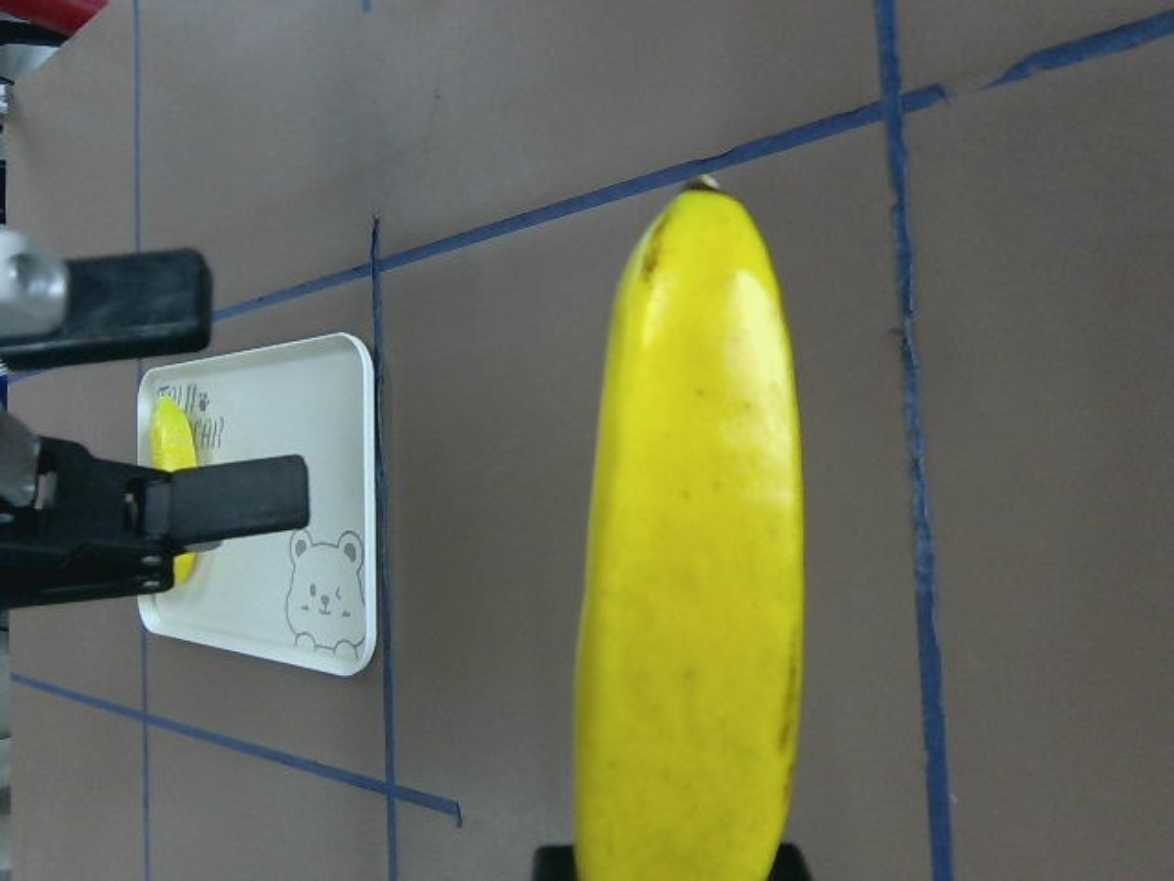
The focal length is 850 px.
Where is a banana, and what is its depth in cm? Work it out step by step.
Position in the image: (690, 628)
Edge pixels: (590, 527), (803, 535)
Size in the image = sqrt((803 - 590)**2 + (535 - 527)**2) = 213 px
Physical size ~ 3.3 cm
Distance = focal length * physical size / size in the image = 850 * 3.3 / 213 = 13.2 cm
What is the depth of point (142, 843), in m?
0.880
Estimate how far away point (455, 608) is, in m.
0.596
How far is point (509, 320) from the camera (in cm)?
56.9
